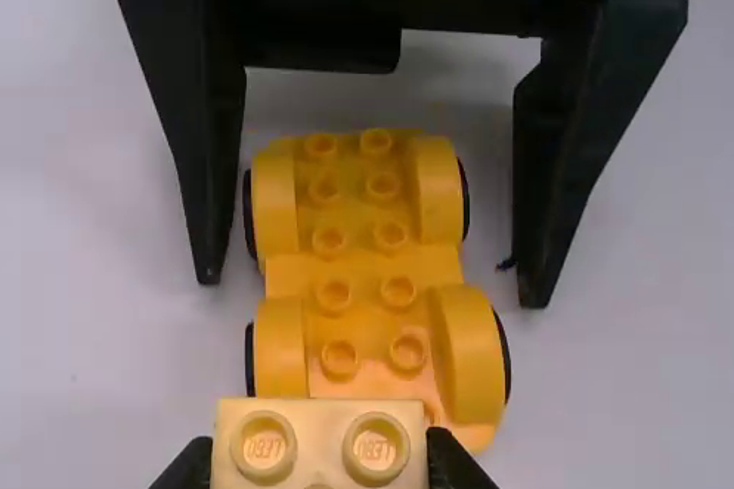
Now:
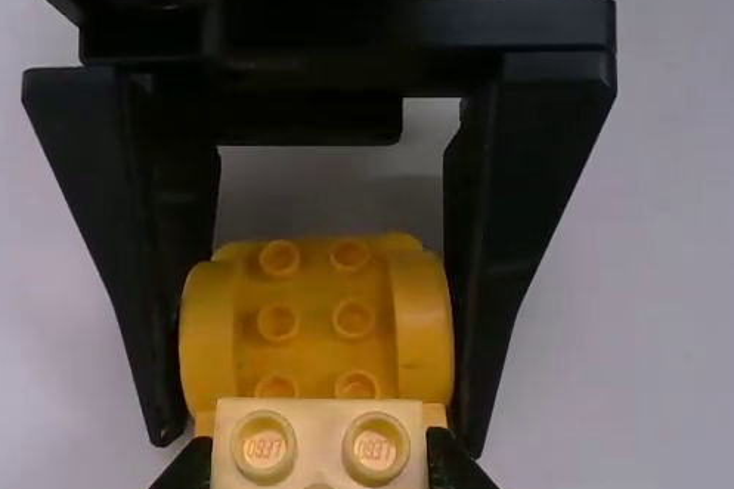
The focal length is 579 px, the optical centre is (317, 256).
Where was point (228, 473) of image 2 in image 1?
moved
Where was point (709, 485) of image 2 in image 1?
[633, 365]
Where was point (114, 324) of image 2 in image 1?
[170, 201]
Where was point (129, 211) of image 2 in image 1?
[200, 92]
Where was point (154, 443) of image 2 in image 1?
[200, 282]
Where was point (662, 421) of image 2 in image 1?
[604, 316]
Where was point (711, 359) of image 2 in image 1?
[654, 275]
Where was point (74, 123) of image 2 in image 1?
[168, 18]
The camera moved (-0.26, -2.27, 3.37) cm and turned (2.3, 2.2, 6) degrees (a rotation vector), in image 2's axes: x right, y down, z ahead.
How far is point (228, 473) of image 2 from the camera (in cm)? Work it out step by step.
In image 1: it moved, so can't triangulate
Estimated depth ≈ 8.4 cm
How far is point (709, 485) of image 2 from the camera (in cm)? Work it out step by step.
In image 1: (633, 365)
Lens distortion: small
Corrected for the turn = (633, 365) rotated by (-2.3, -2.2, -6) degrees = (618, 355)
Parallax in y = 355 - 485 = -130 px
Pixels from centre = 355 - 256 = 99 px
Depth = (focal length · move down - pixels from centre · move ahead) / parallax = (579 · (-2.27) - 99 · 3.37) / (-130) = (-1314.33 - 333.63) / (-130) = -1647.96 / (-130) = 12.7 cm
